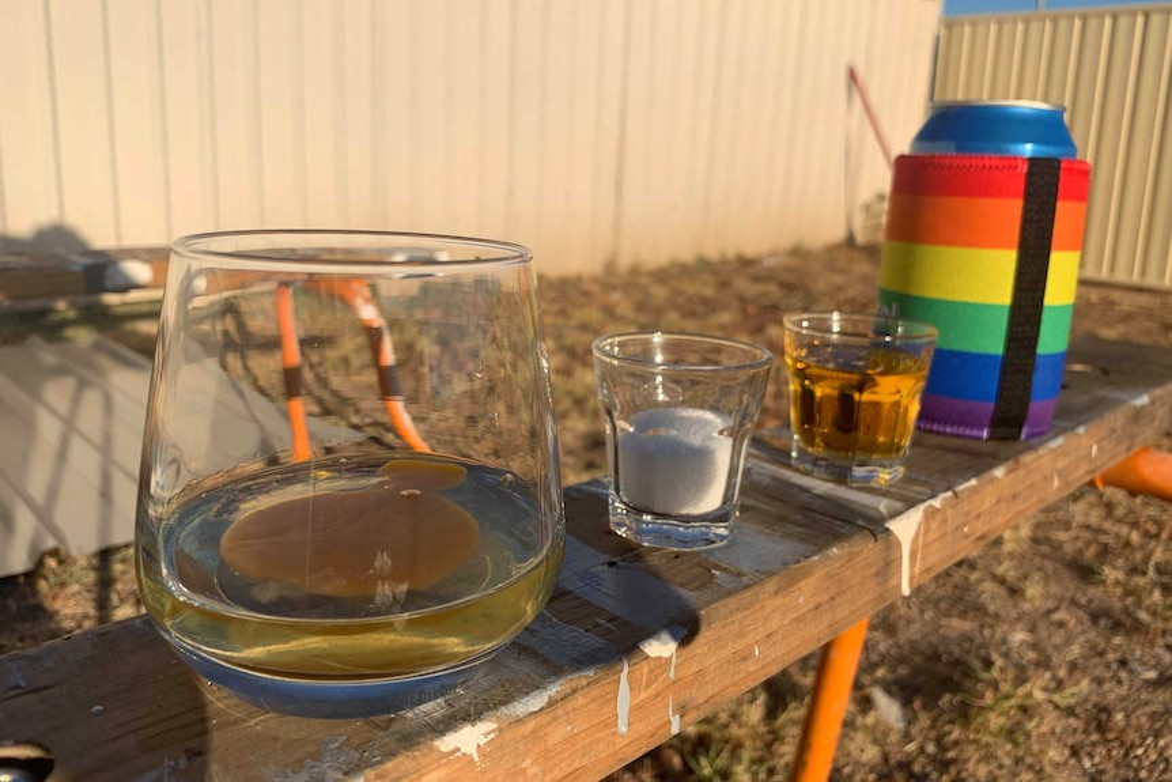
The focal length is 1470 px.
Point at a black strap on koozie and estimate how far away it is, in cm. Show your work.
Location: (1027, 299)
Endpoints: (1008, 438), (1046, 158)
Span in the image = √((1046 − 1008)² + (438 − 158)²) = 283 px
Physical span ≈ 10.8 cm
Depth = focal length × physical span ÷ span in the image = 1470 × 10.8 ÷ 283 = 56.1 cm
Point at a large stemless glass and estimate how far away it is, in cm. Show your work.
Location: (348, 464)
Endpoints: (328, 713), (365, 235)
Span in the image = √((365 − 328)² + (713 − 235)²) = 479 px
Physical span ≈ 11.5 cm
Depth = focal length × physical span ÷ span in the image = 1470 × 11.5 ÷ 479 = 35.3 cm
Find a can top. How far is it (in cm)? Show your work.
Location: (995, 129)
Endpoints: (919, 129), (1069, 131)
Span in the image = √((1069 − 919)² + (131 − 129)²) = 150 px
Physical span ≈ 5.6 cm
Depth = focal length × physical span ÷ span in the image = 1470 × 5.6 ÷ 150 = 54.9 cm
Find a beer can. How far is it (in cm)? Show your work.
Location: (987, 261)
Endpoints: (987, 438), (990, 104)
Span in the image = √((990 − 987)² + (438 − 104)²) = 334 px
Physical span ≈ 12.8 cm
Depth = focal length × physical span ÷ span in the image = 1470 × 12.8 ÷ 334 = 56.3 cm
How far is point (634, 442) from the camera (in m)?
0.474
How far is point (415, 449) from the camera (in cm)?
38.0
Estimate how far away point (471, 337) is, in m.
0.351
